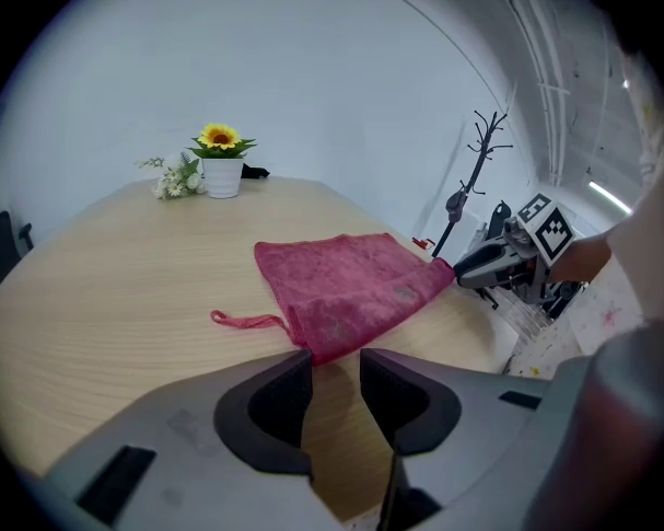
Does the coat stand lie beyond 20 in of the camera? True or false? Answer: true
depth of the surface at (x=220, y=180)
Tell me briefly. Answer: Approximately 12.9 in.
how about the potted sunflower, is it farther than 30 in from the camera
True or false? Answer: false
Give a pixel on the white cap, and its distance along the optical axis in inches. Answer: I can't see the white cap here.
